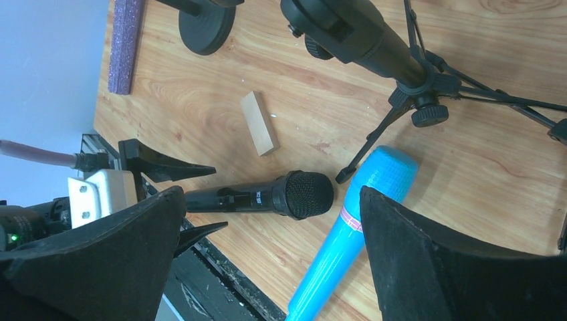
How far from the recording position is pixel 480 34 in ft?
0.705

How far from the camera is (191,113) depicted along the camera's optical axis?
44.1 cm

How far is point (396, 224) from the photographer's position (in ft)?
0.317

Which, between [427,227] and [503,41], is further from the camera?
[503,41]

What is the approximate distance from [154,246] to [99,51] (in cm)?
70.6

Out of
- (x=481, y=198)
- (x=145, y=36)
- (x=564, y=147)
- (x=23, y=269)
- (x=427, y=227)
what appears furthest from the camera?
(x=145, y=36)

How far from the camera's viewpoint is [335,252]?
10.08 inches

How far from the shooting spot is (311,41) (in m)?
0.125

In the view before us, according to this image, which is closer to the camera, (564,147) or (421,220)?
(421,220)

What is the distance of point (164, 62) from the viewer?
0.481 meters

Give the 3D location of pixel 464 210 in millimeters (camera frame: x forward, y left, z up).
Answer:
(226, -146, -41)

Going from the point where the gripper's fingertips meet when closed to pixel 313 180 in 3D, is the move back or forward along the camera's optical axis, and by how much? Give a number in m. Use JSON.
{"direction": "forward", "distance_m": 0.126}

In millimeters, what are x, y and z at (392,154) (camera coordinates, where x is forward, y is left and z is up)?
(225, -88, 4)

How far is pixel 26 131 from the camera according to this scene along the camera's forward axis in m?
0.629

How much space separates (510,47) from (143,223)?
259 mm

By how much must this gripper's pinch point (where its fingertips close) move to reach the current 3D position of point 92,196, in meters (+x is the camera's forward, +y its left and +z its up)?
(0.056, 0.129, -0.009)

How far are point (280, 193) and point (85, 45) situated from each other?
0.624 metres

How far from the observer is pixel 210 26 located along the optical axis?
14.98 inches

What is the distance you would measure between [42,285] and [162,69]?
1.593 feet

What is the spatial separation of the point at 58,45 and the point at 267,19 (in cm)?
52.4

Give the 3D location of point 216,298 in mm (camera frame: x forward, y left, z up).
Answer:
(418, 94, -205)

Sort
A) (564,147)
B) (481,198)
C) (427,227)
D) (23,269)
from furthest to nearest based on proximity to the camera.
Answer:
(481,198)
(564,147)
(427,227)
(23,269)

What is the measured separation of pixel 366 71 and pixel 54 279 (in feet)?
0.878

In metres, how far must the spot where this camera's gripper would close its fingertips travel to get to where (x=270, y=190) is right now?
0.145

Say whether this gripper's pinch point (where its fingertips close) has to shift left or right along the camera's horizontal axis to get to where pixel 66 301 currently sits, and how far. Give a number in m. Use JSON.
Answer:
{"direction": "left", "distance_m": 0.047}

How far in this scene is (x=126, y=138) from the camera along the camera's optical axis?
57.6cm

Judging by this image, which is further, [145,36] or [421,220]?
[145,36]
